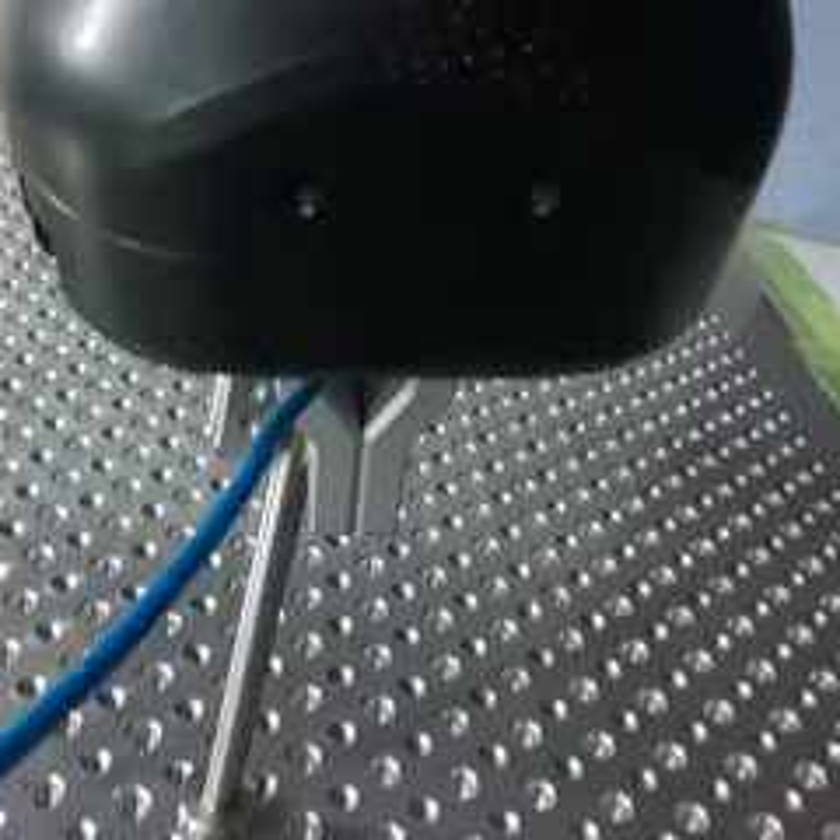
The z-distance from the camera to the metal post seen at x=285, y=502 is 19.5 centimeters.
